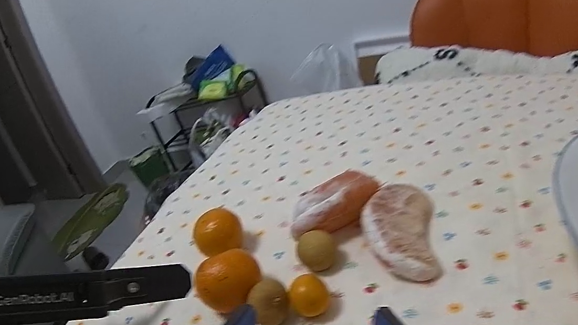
Is the small orange fruit at pixel 306,293 too wide for the fingers, given they open to 0.01 m?
yes
Camera directions only: what left/right, up/down and forward/back move takes the brown round fruit at pixel 269,295 to the small orange fruit at pixel 306,293?
right: 0.02 m, up: 0.00 m, back: 0.00 m
